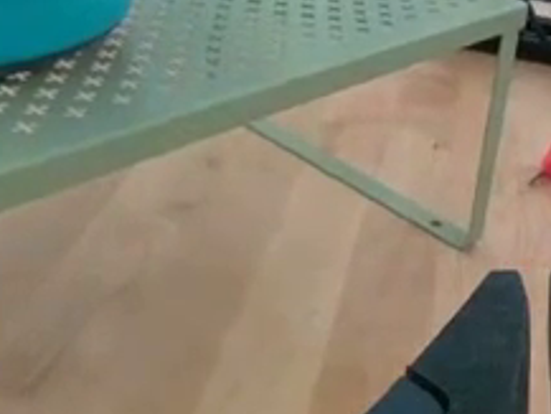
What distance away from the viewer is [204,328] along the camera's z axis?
0.41 m

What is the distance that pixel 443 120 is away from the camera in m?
0.60

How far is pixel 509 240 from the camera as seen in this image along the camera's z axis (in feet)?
1.58

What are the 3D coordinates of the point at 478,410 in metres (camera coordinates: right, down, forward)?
(0.017, 0.017, 0.067)

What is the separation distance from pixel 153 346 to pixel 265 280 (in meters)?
0.07

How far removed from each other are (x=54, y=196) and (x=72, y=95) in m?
0.23

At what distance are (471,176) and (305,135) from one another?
0.380 feet

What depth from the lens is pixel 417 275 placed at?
451 millimetres

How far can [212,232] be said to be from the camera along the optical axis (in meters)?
0.47

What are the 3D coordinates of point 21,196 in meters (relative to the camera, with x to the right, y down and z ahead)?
(-0.066, -0.003, 0.240)

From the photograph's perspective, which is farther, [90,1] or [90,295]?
[90,295]

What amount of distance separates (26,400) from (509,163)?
1.113ft

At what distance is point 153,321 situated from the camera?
16.24 inches

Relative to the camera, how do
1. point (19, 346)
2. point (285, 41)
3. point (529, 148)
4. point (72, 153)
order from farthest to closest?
point (529, 148) → point (19, 346) → point (285, 41) → point (72, 153)

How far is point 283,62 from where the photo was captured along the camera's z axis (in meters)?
0.30

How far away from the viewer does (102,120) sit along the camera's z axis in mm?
258

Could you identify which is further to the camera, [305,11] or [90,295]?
[90,295]

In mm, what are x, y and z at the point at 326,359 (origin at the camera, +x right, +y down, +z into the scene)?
(25, 71, 395)

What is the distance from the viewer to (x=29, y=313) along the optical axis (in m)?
0.41

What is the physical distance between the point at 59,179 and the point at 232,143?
31.4 centimetres

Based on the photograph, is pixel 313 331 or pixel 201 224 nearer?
pixel 313 331

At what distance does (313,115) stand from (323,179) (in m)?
0.08

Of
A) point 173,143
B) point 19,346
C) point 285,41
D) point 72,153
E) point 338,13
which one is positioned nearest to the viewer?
point 72,153
